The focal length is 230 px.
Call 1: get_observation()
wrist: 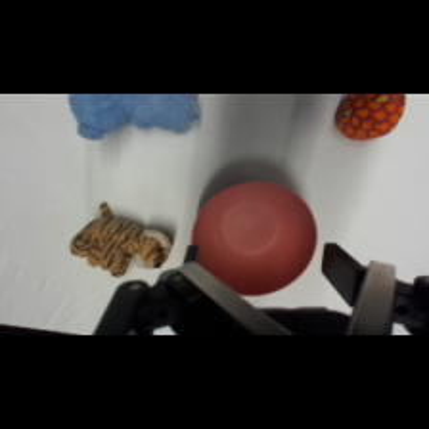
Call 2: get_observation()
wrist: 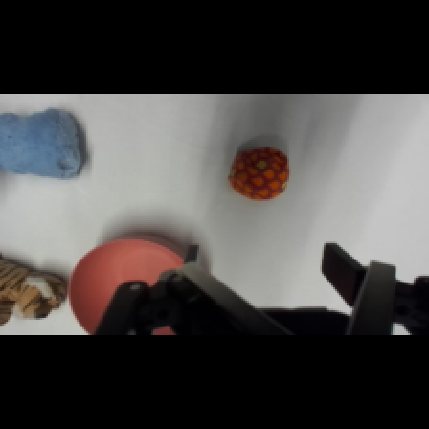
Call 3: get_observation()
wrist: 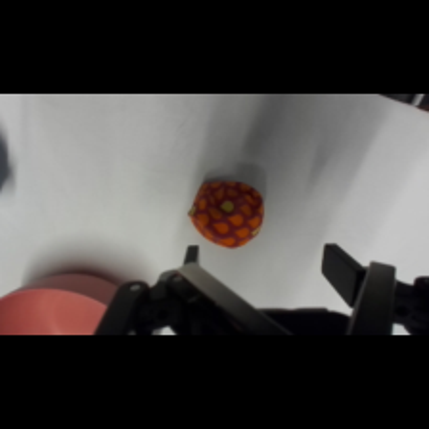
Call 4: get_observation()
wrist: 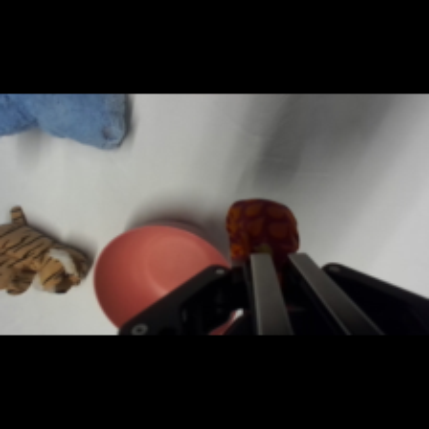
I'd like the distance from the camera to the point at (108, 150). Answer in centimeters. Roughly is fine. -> about 28 cm
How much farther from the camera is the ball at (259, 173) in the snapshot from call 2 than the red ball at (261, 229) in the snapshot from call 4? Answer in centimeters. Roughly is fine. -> 12 cm
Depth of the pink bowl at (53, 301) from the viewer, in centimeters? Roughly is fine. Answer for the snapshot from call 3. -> about 27 cm
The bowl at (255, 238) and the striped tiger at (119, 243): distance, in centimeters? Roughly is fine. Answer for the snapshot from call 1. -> about 21 cm
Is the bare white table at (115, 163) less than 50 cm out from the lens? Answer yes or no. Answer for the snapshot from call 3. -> yes
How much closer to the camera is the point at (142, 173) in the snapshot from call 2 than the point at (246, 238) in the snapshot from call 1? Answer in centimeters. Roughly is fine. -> 7 cm
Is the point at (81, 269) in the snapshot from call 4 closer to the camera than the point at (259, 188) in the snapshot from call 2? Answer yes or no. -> no
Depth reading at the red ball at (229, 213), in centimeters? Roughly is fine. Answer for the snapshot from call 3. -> about 19 cm
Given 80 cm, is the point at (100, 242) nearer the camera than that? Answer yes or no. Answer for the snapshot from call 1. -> yes
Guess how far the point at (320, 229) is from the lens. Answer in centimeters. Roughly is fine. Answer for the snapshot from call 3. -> about 25 cm
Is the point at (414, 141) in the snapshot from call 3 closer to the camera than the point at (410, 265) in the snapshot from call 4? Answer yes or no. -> yes
